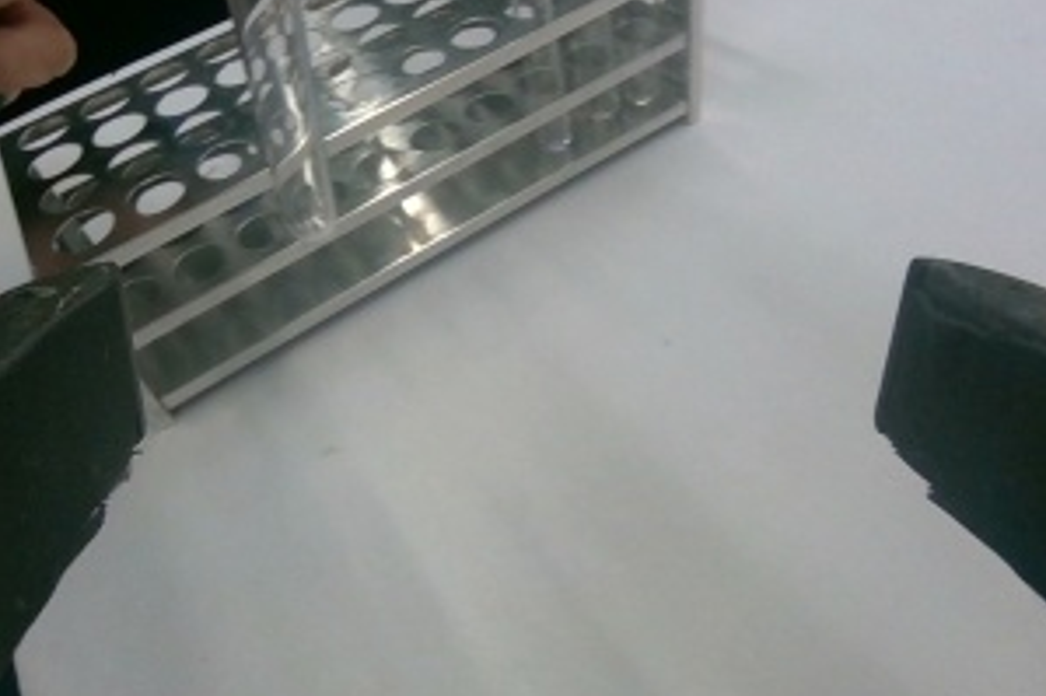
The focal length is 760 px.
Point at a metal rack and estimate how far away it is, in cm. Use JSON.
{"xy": [138, 180], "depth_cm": 23.6}
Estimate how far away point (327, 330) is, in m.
0.277
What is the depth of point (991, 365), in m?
0.070
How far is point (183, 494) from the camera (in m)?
0.241
